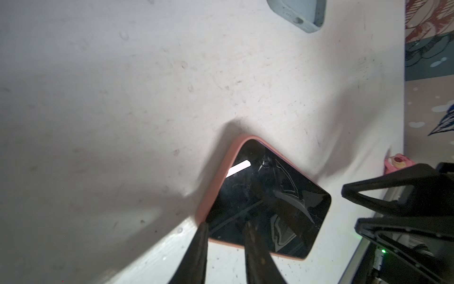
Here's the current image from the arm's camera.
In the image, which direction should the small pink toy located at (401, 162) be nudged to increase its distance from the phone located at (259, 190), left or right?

right

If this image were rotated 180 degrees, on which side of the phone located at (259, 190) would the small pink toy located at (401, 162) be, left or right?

left

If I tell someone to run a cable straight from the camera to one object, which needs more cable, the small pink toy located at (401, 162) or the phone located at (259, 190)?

the small pink toy

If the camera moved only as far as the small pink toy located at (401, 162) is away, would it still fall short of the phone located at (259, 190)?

no

